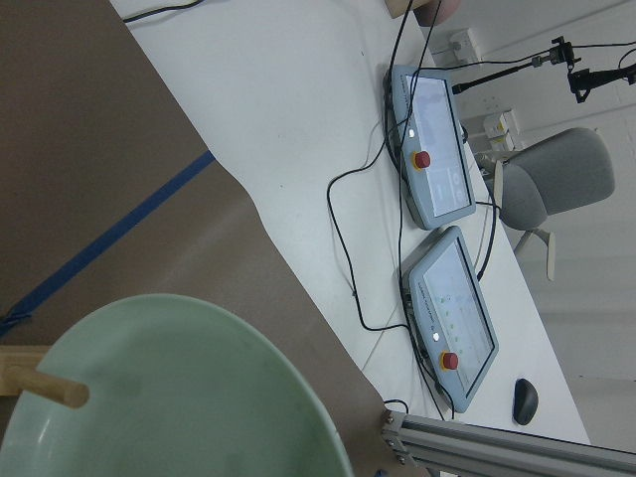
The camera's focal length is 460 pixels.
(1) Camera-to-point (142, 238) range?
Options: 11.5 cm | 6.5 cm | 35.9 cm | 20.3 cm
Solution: 35.9 cm
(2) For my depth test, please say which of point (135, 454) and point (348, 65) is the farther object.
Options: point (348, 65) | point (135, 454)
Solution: point (348, 65)
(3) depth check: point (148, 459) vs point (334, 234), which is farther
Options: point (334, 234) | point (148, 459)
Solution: point (334, 234)
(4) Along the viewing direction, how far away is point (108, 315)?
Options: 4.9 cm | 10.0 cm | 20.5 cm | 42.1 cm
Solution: 20.5 cm
